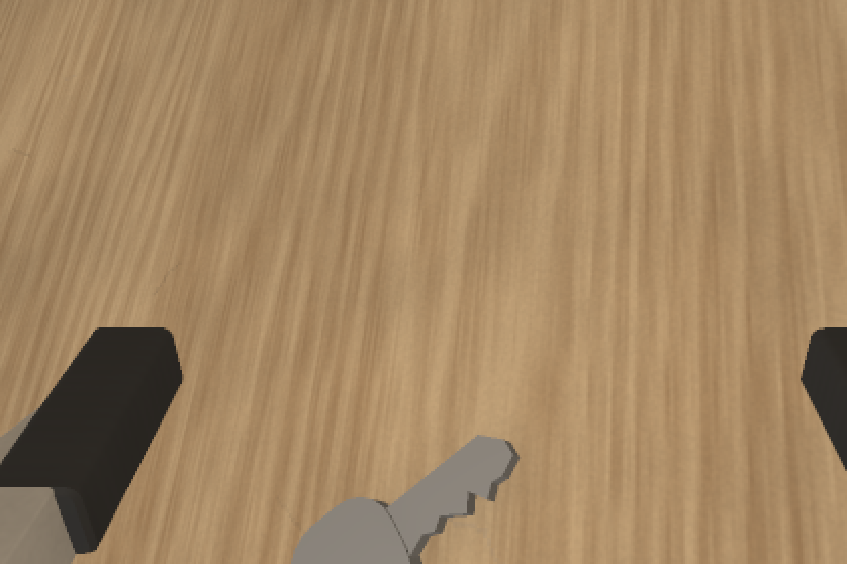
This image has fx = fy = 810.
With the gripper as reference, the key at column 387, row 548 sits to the left.
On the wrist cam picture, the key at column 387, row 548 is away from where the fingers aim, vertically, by 4 centimetres down.
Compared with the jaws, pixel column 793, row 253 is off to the right.
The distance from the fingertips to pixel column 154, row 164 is 12 centimetres.
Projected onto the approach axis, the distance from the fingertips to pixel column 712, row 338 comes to 2 centimetres.
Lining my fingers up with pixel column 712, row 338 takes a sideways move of 3 centimetres to the right.
